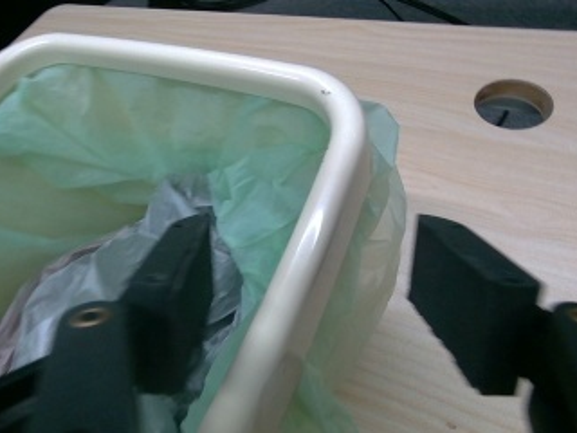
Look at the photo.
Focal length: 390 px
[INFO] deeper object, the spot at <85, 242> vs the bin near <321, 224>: The spot at <85, 242>.
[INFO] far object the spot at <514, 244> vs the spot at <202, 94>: The spot at <514, 244>.
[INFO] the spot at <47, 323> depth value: 0.157 m.
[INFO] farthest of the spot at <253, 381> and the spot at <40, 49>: The spot at <40, 49>.
